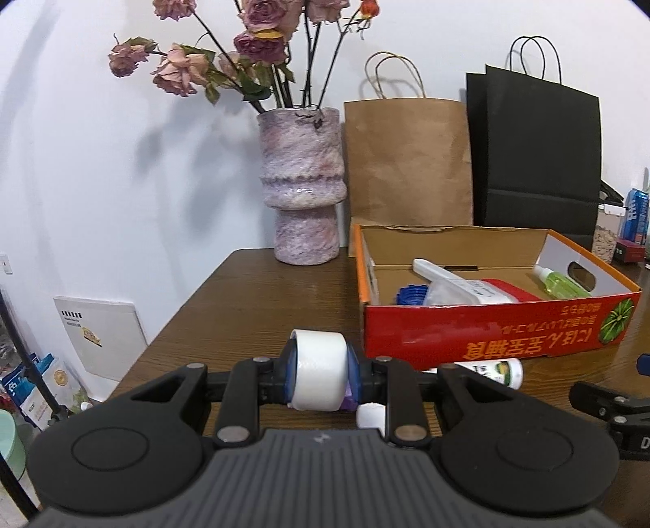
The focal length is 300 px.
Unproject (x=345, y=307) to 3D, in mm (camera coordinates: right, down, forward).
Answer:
(27, 43, 364)

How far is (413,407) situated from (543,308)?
21.6 centimetres

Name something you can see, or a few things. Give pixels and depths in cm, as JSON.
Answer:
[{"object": "wall", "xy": [102, 163], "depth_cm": 55.8}, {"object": "vase", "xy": [303, 183], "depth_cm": 41.9}]

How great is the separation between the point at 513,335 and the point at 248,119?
53.9 centimetres

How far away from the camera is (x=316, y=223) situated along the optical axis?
0.462 m

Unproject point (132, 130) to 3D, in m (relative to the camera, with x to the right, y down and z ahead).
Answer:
(-0.423, -0.312, 0.524)

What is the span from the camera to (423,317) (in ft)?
0.720

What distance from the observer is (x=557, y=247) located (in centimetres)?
37.2

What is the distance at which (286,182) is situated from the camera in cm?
42.1

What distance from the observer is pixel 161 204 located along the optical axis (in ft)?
1.934

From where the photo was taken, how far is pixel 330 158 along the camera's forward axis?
423mm

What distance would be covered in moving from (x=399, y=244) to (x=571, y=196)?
1.100 ft

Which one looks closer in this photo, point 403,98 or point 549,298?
point 549,298

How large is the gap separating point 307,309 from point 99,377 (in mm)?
1044

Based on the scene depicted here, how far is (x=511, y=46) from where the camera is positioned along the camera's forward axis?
1.245 feet

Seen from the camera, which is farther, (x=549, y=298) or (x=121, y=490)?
(x=549, y=298)

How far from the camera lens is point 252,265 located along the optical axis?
0.498m

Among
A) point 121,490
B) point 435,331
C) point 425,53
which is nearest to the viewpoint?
point 121,490
